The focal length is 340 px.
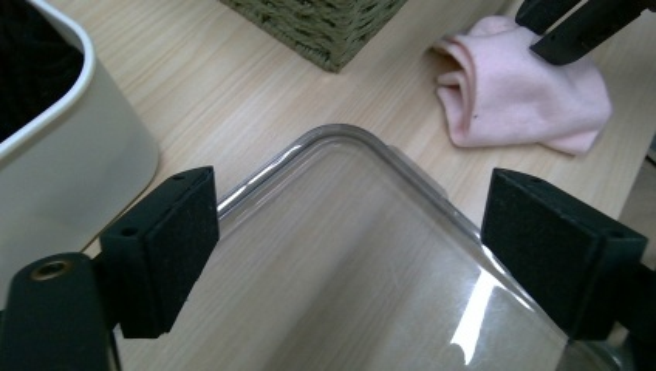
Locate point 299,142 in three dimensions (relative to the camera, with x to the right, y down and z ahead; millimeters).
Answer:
(-15, -24, 189)

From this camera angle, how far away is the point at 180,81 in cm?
20.3

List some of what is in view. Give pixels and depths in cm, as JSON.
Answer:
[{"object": "cloth", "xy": [517, 99], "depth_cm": 18.2}]

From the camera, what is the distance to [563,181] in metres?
0.188

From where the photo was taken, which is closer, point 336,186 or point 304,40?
point 336,186

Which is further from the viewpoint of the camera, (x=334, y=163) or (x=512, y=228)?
(x=334, y=163)

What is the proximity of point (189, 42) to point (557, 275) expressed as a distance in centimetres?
22.8

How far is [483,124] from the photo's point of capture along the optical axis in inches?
7.28

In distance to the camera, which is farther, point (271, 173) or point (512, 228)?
point (271, 173)

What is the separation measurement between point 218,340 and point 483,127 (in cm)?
17.3

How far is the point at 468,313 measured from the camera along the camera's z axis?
0.157 m

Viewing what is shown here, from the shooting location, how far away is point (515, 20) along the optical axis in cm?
19.5

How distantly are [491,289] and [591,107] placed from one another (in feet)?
0.392

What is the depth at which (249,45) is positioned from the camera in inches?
8.52

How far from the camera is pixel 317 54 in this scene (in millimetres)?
206

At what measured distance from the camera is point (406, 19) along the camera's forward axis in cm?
23.2

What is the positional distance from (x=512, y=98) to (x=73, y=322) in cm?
20.4

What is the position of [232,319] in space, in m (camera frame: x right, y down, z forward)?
(-0.042, 0.061, 0.152)
